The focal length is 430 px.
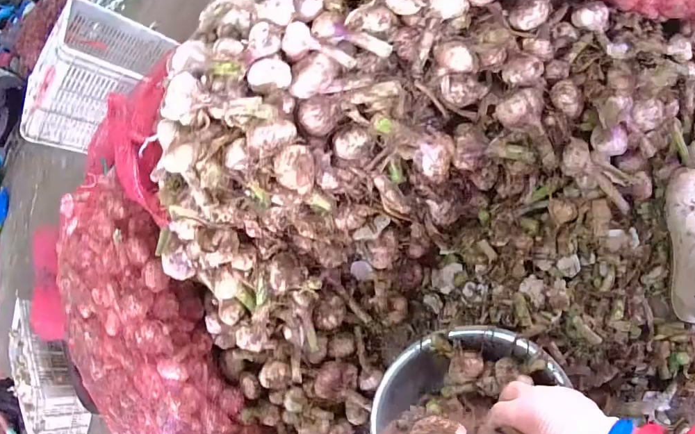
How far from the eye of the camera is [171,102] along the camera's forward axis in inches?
18.48

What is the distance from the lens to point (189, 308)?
2.607 feet

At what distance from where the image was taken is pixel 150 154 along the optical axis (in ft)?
2.379

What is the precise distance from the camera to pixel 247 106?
49.7 centimetres

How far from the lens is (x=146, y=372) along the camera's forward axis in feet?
2.200

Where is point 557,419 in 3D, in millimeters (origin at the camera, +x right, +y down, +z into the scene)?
(170, 169, 300)

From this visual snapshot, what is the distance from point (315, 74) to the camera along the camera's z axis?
526 millimetres

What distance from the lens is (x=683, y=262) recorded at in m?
0.459

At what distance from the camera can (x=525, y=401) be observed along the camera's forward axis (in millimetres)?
332

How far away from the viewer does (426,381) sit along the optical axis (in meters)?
0.663
